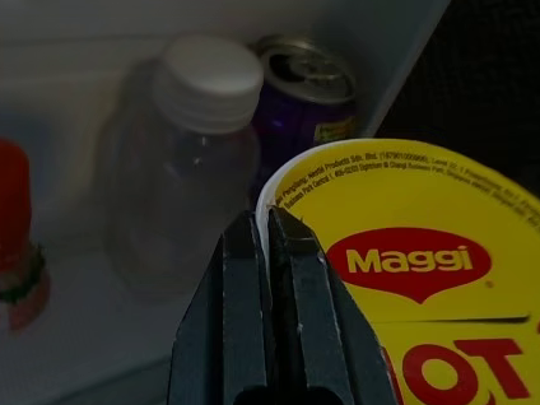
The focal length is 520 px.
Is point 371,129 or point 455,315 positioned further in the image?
point 371,129

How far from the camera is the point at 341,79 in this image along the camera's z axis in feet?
0.862

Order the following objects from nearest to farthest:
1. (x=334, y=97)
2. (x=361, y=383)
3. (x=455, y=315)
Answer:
(x=361, y=383) → (x=455, y=315) → (x=334, y=97)

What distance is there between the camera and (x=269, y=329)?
78mm

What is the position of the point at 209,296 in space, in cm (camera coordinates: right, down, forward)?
(-1.0, 1.5, 8.1)

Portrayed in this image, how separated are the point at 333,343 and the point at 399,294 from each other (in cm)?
6.9

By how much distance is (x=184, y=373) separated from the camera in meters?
0.069

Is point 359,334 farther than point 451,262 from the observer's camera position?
No

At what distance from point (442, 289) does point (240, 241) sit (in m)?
0.070

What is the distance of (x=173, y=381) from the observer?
6.8cm

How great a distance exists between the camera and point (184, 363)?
2.76 inches

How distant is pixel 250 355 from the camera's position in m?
0.071

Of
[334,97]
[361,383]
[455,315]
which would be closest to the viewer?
[361,383]

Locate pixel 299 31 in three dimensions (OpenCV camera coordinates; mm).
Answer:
(16, -94, 277)

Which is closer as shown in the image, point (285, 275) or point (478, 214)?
point (285, 275)

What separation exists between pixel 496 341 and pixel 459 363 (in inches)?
0.49

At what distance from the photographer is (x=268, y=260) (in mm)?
98

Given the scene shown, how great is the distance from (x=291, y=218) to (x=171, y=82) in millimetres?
130

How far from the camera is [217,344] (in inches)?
2.87

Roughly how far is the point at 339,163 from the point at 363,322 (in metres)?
0.072

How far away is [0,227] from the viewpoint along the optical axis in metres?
0.213

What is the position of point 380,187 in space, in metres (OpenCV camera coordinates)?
(0.031, -0.004, 0.148)

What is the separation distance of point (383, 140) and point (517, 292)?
0.173 feet
